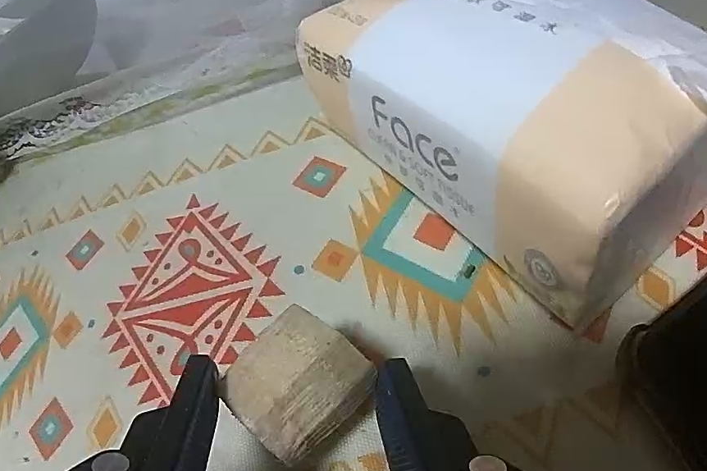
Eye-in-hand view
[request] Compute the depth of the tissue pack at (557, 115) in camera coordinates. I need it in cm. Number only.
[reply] 10.3
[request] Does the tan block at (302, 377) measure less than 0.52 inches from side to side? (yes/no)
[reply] No
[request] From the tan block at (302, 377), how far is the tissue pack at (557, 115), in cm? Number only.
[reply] 8.6
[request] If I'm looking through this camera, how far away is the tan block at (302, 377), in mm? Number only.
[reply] 115
